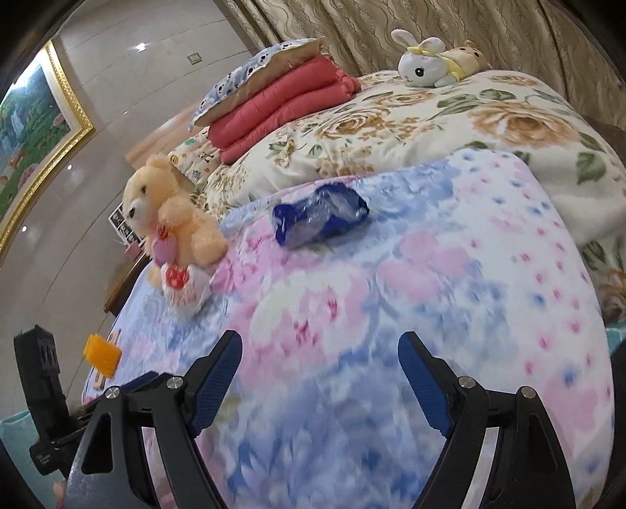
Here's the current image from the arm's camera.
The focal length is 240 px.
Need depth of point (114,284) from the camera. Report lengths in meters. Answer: Approx. 0.78 meters
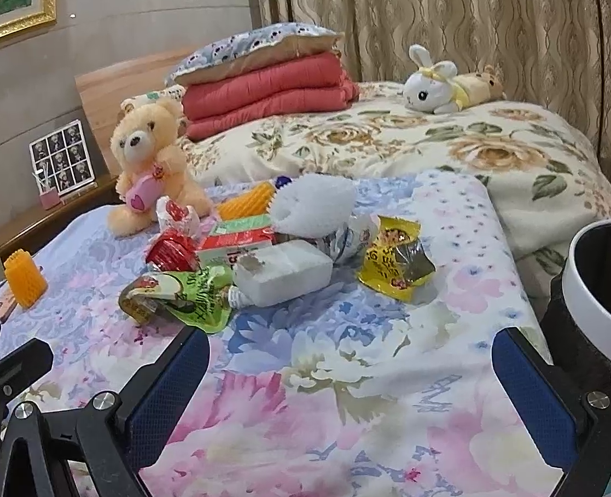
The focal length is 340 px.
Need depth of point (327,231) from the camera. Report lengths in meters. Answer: Approx. 0.32 meters
